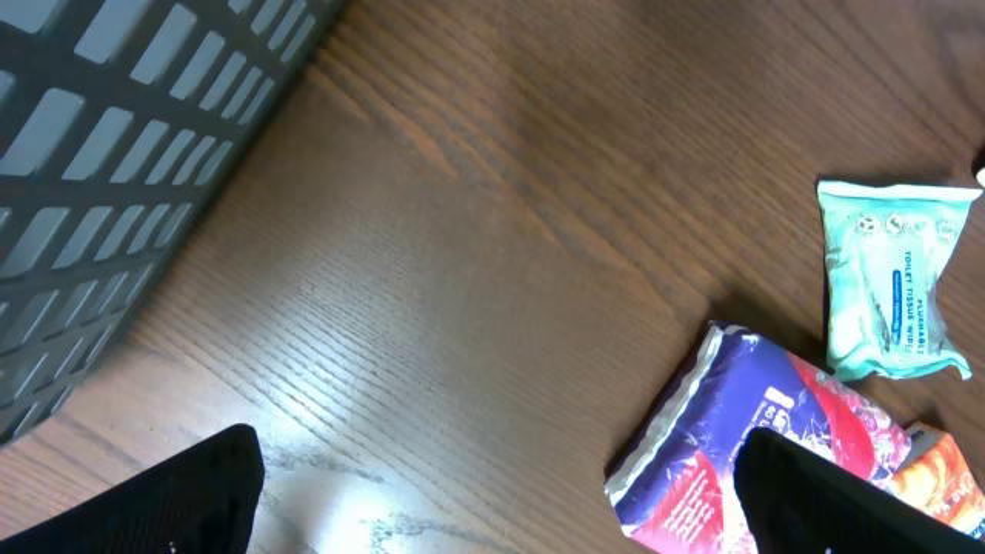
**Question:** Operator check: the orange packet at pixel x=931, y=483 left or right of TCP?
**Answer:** Right, I think.

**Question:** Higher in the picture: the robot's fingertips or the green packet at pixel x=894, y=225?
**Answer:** The green packet at pixel x=894, y=225 is higher in the picture.

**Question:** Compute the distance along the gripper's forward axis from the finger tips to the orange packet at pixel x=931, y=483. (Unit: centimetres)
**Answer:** Something like 14.9 centimetres.

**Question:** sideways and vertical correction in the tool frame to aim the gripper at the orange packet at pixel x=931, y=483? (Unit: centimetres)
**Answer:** It's 27.0 centimetres right and 17.7 centimetres down in the gripper's frame.

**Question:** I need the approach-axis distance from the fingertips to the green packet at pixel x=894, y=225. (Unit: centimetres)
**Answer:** Still 20.6 centimetres.

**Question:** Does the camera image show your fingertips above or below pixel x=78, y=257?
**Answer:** In the camera image, the fingertips are below pixel x=78, y=257.

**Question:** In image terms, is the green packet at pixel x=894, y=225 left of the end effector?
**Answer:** no

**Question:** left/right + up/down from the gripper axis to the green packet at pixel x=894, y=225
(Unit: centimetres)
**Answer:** The alignment correction needed for the green packet at pixel x=894, y=225 in the gripper's frame is 23.5 centimetres right and 2.8 centimetres down.

